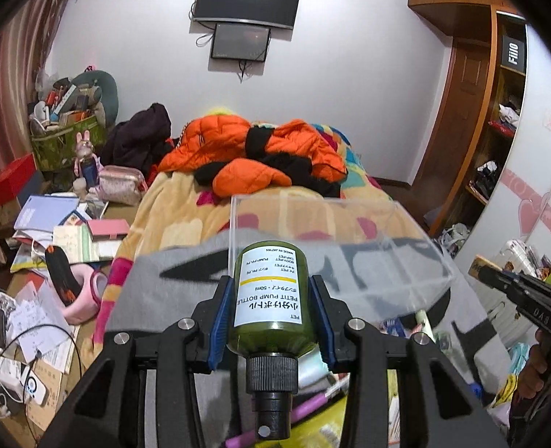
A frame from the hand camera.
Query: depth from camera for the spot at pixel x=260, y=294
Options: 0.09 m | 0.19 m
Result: 0.09 m
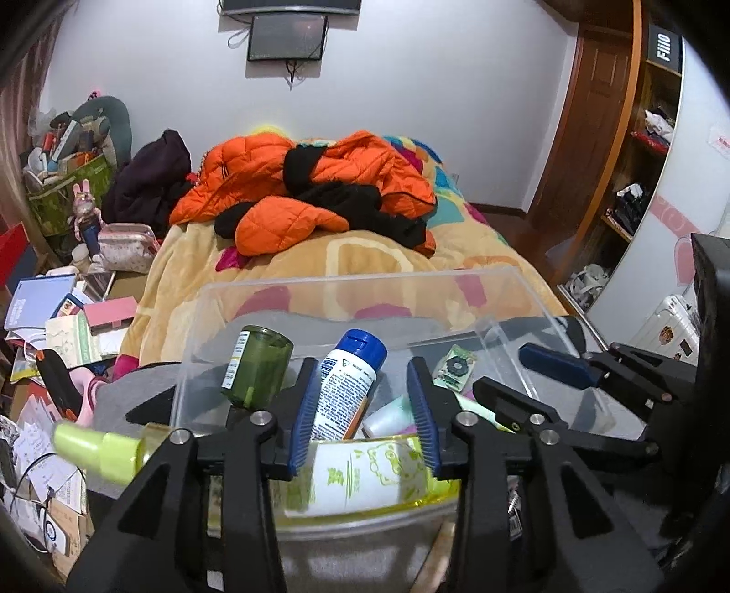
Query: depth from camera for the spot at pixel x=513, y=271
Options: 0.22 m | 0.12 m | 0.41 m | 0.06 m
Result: 0.22 m
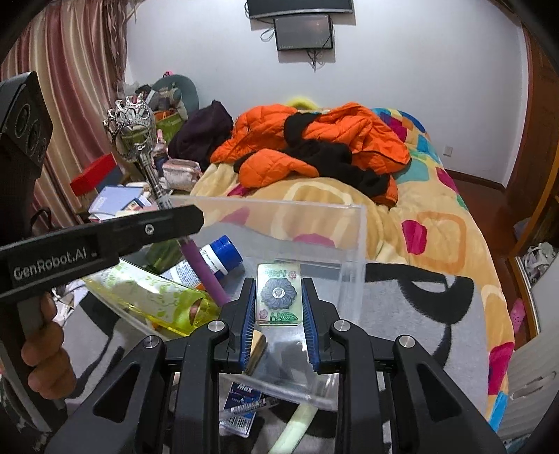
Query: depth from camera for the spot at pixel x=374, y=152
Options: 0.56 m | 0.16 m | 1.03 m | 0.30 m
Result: 0.56 m
